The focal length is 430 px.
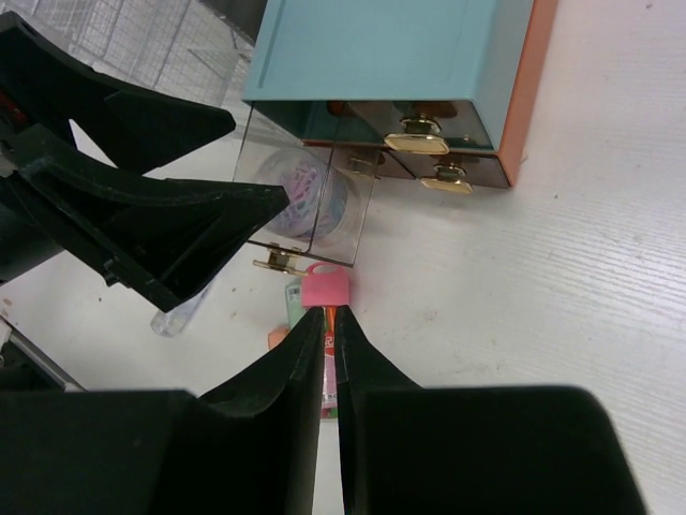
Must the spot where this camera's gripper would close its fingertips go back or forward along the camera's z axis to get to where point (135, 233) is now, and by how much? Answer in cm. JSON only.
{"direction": "forward", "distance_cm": 3.5}

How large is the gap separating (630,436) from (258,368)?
28.8cm

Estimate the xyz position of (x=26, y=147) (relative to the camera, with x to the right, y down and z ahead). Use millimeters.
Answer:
(-106, -37, 139)

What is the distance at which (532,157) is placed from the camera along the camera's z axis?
332 millimetres

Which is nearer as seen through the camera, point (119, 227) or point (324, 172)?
point (119, 227)

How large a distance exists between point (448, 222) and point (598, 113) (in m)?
0.14

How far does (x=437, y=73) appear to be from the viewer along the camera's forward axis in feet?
0.72

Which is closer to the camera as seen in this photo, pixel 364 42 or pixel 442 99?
pixel 442 99

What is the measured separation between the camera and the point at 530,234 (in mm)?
324

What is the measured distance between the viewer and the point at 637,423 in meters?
0.27

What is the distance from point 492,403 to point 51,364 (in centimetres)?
74.6

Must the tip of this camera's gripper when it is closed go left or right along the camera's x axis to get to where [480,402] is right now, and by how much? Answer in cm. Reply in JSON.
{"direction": "right", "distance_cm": 1.6}

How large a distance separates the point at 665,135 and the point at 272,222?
0.28 m

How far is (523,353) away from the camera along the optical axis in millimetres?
313

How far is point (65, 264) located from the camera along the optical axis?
64.1 centimetres

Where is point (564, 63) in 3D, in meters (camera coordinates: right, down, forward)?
(0.173, -0.155, 0.331)

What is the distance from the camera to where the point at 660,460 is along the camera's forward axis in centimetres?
26.4

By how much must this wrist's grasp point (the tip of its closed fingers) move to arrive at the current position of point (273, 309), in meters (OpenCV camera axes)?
(-0.067, 0.031, 0.283)

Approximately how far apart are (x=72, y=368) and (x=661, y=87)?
28.68 inches

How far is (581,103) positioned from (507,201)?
9.1 centimetres

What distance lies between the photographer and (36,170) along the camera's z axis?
0.14 metres

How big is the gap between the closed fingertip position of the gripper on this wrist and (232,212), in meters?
0.09

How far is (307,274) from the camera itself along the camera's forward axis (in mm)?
379

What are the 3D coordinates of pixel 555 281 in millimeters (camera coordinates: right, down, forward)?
(155, 15, 309)

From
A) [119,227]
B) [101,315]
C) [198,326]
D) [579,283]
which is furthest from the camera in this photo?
[101,315]

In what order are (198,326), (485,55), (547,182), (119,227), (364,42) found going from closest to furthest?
(119,227) → (485,55) → (364,42) → (547,182) → (198,326)

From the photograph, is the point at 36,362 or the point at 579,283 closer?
the point at 579,283
